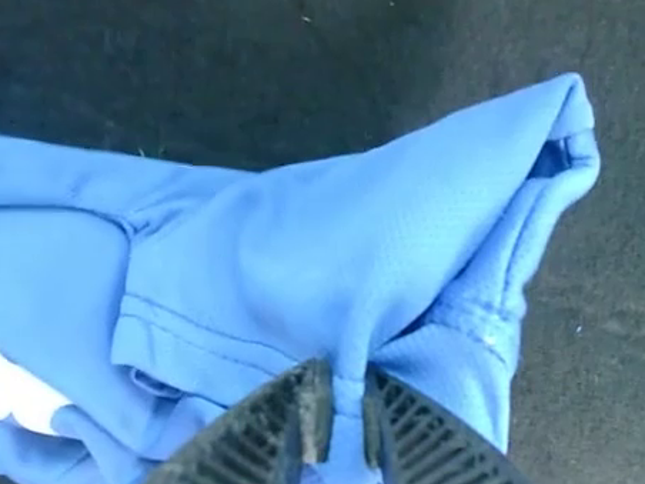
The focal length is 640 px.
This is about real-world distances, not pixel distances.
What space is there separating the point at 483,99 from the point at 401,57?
0.028m

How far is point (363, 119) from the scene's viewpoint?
0.199 m

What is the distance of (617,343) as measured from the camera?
19.7 centimetres

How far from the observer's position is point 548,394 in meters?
0.197

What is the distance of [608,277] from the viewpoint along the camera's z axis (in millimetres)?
197

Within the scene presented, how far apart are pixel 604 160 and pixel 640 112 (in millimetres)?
19

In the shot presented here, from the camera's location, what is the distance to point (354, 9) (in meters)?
0.200

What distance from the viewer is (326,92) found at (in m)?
0.200

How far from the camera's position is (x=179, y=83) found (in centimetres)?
20.1

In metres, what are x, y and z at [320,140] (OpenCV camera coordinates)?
(0.000, -0.031, 0.200)

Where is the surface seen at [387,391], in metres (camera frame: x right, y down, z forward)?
(0.012, 0.027, 0.114)

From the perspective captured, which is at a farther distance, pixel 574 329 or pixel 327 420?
pixel 574 329

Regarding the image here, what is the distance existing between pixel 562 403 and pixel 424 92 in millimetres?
108

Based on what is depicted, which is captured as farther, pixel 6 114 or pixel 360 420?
pixel 6 114

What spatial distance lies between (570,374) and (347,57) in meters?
0.121

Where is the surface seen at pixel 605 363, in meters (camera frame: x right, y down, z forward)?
(0.091, 0.039, 0.197)

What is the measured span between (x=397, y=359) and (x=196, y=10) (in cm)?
12.8

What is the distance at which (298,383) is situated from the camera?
0.118 m

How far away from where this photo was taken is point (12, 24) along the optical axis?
20.3 cm

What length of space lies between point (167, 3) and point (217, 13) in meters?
0.015

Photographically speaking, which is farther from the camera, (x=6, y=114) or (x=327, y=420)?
(x=6, y=114)
